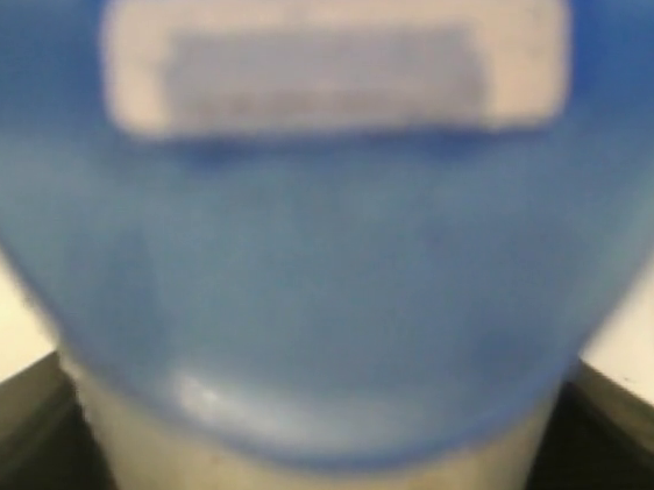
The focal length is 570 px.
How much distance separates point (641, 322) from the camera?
233mm

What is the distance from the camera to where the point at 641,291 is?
24.8cm

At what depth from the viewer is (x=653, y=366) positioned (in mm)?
215

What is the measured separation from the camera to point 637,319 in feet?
0.771

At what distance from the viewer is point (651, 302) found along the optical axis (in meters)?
0.242

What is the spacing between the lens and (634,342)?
0.225 meters
